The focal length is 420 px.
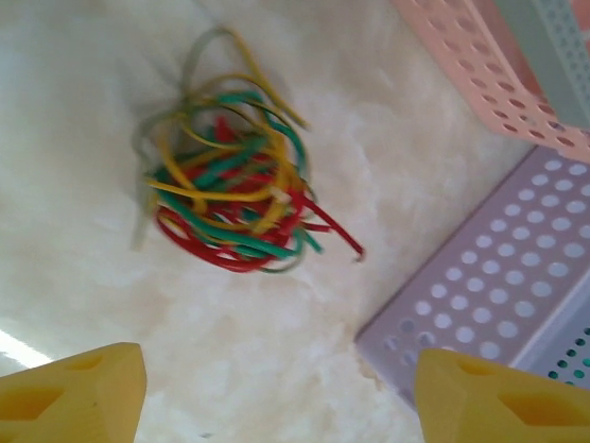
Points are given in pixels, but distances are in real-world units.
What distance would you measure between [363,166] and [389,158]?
0.062 ft

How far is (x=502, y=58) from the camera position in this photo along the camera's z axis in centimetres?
17.0

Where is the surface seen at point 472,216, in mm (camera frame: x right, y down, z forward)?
(121, -4, 289)

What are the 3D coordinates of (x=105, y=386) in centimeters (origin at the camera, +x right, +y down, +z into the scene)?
(-3.5, 3.0, 7.5)

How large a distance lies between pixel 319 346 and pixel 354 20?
17.9 centimetres

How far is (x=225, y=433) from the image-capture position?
0.235 metres

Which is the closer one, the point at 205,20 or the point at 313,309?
the point at 205,20

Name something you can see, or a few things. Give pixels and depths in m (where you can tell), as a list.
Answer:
- cables (229, 194)
- lilac basket (518, 263): 0.248 m
- pink basket (475, 51): 0.182 m

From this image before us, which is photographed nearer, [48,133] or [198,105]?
[48,133]

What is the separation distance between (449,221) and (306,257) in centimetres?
11.3

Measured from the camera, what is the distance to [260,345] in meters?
0.227

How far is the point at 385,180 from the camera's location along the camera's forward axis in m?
0.234

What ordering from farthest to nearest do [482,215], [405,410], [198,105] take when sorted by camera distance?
[405,410] > [482,215] > [198,105]

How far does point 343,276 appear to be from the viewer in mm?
243

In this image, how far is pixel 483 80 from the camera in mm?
203

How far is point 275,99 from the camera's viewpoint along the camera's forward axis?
179 mm

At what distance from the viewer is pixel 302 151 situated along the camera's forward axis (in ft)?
0.524

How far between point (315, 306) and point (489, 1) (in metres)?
0.166
